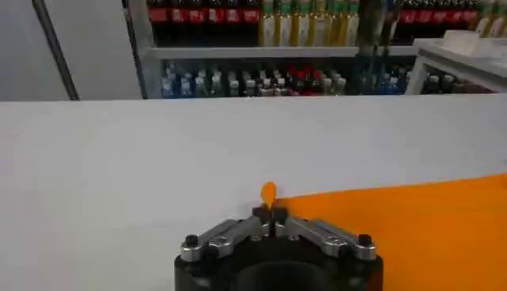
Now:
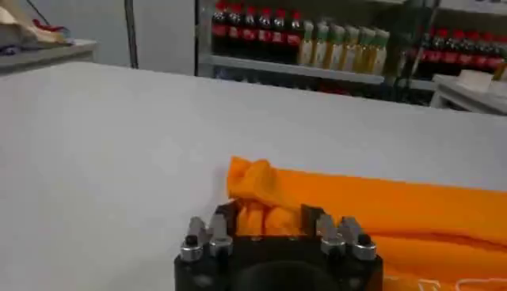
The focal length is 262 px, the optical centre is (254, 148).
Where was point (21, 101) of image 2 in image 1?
out of view
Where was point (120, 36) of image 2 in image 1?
[32, 33]
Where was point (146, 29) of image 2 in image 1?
[66, 20]
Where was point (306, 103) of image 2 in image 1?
[314, 139]
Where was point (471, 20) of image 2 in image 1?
out of view
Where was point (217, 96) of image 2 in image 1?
[176, 154]
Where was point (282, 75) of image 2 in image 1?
[244, 59]
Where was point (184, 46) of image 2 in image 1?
[119, 36]
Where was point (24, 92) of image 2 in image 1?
out of view
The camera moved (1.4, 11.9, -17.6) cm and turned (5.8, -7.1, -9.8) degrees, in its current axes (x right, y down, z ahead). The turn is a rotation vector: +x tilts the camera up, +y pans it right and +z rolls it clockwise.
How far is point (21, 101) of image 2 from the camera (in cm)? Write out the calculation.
Match in image 1: out of view, so can't triangulate
Estimated depth ≈ 38.0 cm
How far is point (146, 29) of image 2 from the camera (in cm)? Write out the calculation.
Match in image 1: (66, 20)
Lens distortion: small
With the camera's turn undone = (66, 20) rotated by (-5.8, 7.1, 9.8) degrees = (137, 35)
Parallax in x = 137 − 146 = -9 px, too small to triangulate
Estimated depth ≈ 183.8 cm
